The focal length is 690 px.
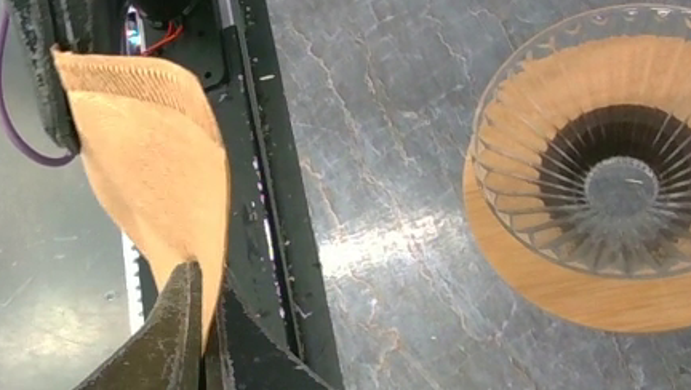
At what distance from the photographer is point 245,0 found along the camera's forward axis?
56.3 cm

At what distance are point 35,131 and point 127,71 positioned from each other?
546 mm

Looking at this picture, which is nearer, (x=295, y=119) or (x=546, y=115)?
(x=546, y=115)

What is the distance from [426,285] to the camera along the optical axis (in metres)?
0.457

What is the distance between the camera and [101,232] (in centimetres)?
54.7

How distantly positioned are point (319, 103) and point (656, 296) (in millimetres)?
291

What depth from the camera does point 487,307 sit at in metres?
0.442

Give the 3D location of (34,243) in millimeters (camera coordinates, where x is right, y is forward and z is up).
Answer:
(-273, 569, -43)

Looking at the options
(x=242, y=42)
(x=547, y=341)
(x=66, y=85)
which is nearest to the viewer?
(x=66, y=85)

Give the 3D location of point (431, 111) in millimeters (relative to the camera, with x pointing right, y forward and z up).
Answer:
(55, 486, 57)

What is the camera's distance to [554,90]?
0.311 meters

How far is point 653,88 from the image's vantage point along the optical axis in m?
0.300

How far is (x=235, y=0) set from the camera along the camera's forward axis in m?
0.566

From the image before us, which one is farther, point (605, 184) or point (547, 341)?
point (547, 341)

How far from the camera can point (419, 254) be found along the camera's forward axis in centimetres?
46.3

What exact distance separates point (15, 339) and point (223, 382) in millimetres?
545

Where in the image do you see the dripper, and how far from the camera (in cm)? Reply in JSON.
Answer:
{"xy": [640, 159], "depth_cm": 30.3}

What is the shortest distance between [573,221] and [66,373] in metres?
0.408
